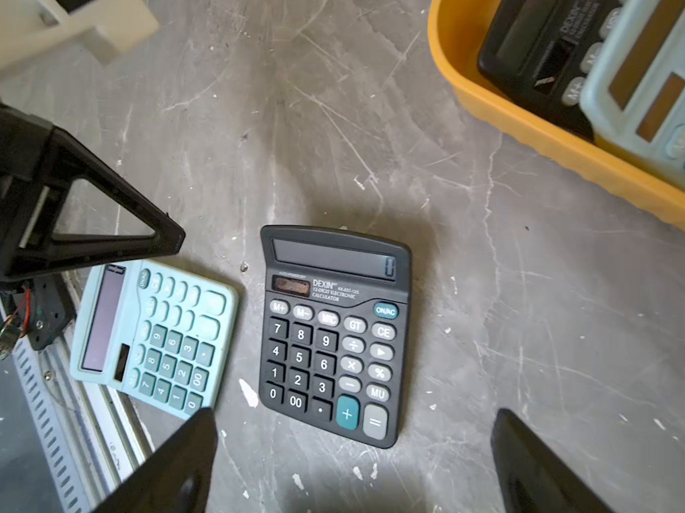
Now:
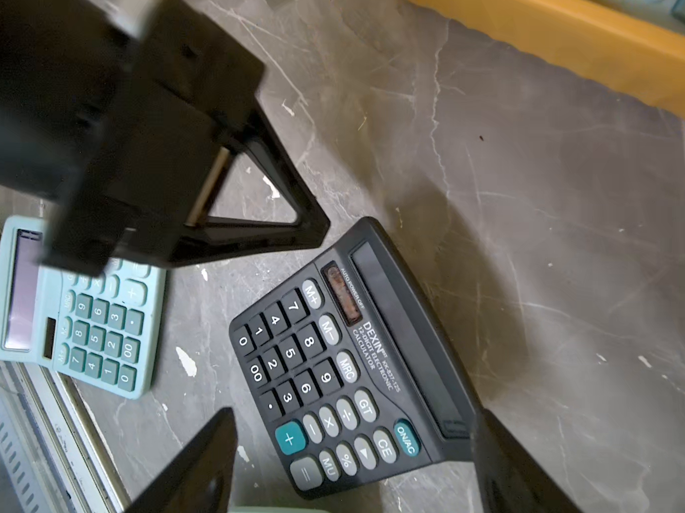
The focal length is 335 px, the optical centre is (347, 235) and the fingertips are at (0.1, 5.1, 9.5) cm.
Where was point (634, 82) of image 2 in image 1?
[652, 207]
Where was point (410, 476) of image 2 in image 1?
[455, 511]
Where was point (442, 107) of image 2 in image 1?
[495, 199]
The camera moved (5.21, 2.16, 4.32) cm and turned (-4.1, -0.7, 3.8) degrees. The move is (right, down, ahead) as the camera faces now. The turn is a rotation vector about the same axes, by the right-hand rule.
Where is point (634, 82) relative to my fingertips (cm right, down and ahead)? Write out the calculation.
In image 1: (652, 207)
Lens distortion: small, but non-square pixels can throw off triangulation
Estimated depth ≈ 14.0 cm
Right of the camera ≈ 12.0 cm
Down from the camera ≈ -6.0 cm
Offset = (right, down, depth) - fingertips = (12.0, -6.0, 14.0) - (0.1, 5.1, 9.5) = (11.9, -11.1, 4.5) cm
Between the fingers? no
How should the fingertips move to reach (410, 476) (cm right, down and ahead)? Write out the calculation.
In image 1: (455, 511)
Lens distortion: small
With the camera's turn undone = (455, 511) rotated by (4.1, 0.7, -3.8) degrees = (470, 467)
Parallax in x = 470 - 410 = 60 px
Pixels from centre = 470 - 347 = 123 px
Depth = (focal length * move right - pixels from centre * move ahead) / parallax = (335 * 5.21 - 123 * 4.32) / 60 = (1745.35 - 531.36) / 60 = 1213.99 / 60 = 20.2 cm
Right of the camera ≈ 3.8 cm
Down from the camera ≈ 13.5 cm
Offset = (right, down, depth) - fingertips = (3.8, 13.5, 20.2) - (0.1, 5.1, 9.5) = (3.7, 8.4, 10.7) cm
Between the fingers? no
